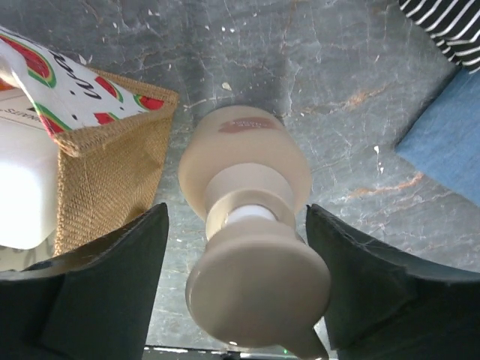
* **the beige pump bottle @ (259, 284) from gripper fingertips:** 59 mm
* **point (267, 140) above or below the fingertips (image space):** above
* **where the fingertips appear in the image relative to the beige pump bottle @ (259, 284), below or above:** above
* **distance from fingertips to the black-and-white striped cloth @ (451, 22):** 214 mm
